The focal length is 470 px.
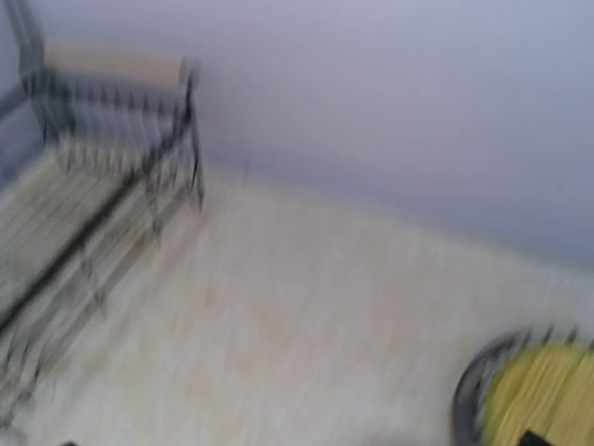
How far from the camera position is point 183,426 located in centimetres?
46.1

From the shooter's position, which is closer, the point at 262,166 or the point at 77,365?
the point at 77,365

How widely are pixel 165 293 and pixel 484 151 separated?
0.437 m

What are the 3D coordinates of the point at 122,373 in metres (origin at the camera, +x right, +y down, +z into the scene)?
(-0.192, 0.170, 0.504)

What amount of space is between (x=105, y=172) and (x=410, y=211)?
49.9 cm

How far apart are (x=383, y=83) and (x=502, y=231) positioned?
272mm

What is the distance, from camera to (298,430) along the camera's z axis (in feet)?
1.489

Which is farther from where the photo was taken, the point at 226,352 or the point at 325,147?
the point at 325,147

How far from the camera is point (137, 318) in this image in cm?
55.7

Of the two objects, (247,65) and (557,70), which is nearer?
(557,70)

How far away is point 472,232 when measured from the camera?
0.656 m

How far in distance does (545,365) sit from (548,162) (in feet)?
0.806

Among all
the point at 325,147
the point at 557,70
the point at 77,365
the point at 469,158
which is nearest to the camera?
the point at 557,70

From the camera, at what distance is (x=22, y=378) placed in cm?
49.8

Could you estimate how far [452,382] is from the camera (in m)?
0.480

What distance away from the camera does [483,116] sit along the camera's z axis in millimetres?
532

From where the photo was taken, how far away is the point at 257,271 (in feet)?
1.974

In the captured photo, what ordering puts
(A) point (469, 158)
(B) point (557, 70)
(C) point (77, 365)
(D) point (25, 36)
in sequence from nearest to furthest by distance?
1. (B) point (557, 70)
2. (C) point (77, 365)
3. (A) point (469, 158)
4. (D) point (25, 36)

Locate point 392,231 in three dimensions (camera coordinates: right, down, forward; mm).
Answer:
(136, 11, 638)

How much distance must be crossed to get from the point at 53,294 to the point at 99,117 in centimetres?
35.8

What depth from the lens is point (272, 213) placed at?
0.675 metres

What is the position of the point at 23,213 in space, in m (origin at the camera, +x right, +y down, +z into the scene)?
(-0.434, -0.016, 0.703)

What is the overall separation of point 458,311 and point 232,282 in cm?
27.9
